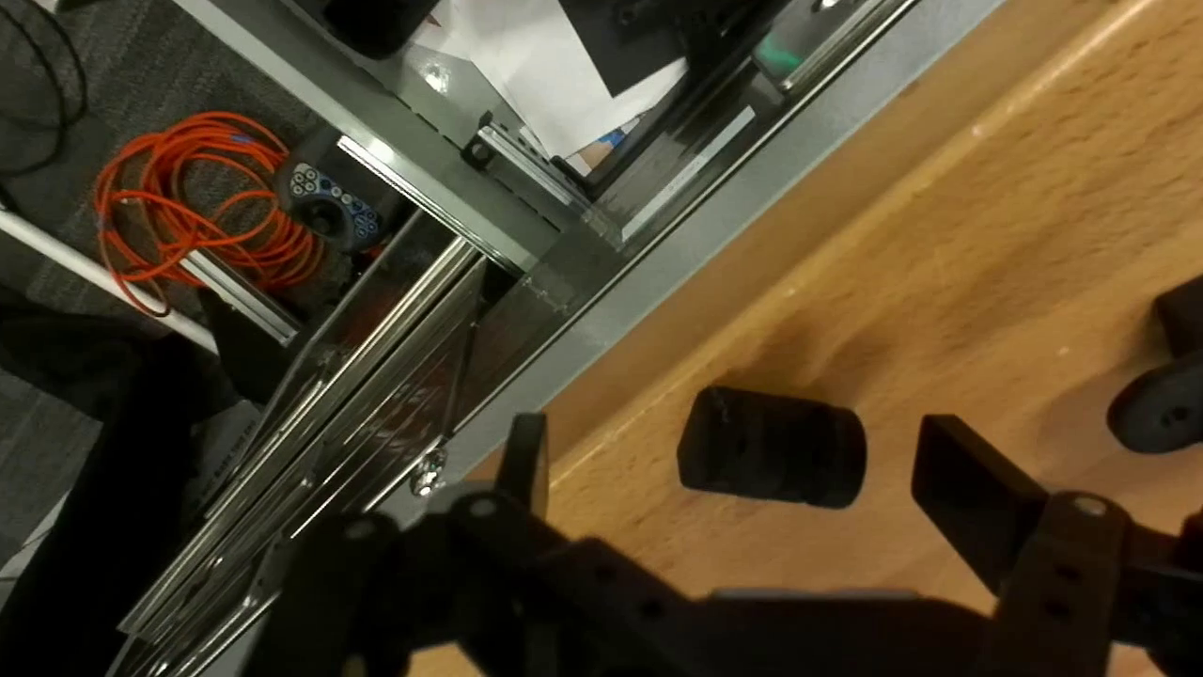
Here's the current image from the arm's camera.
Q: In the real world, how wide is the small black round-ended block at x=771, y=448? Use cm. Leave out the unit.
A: 2.6
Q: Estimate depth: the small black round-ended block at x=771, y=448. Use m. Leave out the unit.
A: 0.170
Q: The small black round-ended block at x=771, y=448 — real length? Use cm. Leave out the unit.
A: 4.6
